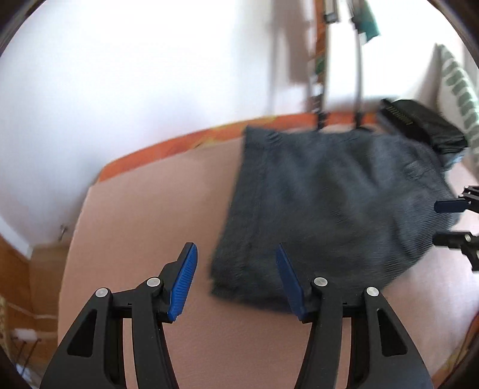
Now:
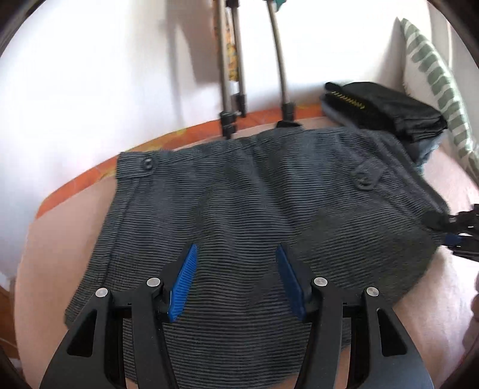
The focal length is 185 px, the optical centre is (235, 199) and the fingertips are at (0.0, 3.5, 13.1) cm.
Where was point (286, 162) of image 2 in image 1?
[368, 155]
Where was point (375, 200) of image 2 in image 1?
[417, 189]
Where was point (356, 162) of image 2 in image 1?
[406, 161]
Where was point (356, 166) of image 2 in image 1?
[407, 164]
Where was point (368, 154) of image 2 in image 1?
[414, 158]
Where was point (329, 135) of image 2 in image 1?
[391, 141]
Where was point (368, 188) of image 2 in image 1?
[413, 180]
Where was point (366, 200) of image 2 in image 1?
[413, 187]
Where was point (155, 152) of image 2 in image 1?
[274, 130]
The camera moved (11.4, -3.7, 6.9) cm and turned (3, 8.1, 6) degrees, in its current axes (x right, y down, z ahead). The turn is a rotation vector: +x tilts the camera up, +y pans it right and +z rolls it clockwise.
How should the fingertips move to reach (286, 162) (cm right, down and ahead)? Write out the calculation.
Same point in image 1: (368, 155)
Lens distortion: too large to triangulate
Depth ≈ 19.6 cm
Right of the camera ≈ 5.7 cm
Down from the camera ≈ -4.1 cm
From the fingertips = (right, down, depth) − fingertips = (5.7, -4.1, 19.6) − (0.0, 3.5, 13.1) = (5.7, -7.6, 6.5) cm
Would the fingertips close on that exact spot? no
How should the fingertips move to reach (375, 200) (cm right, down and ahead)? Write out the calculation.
Same point in image 1: (417, 189)
Lens distortion: too large to triangulate
Depth ≈ 16.1 cm
Right of the camera ≈ 15.4 cm
Down from the camera ≈ 0.2 cm
From the fingertips = (right, down, depth) − fingertips = (15.4, 0.2, 16.1) − (0.0, 3.5, 13.1) = (15.4, -3.3, 3.0) cm
Would the fingertips close on that exact spot? no
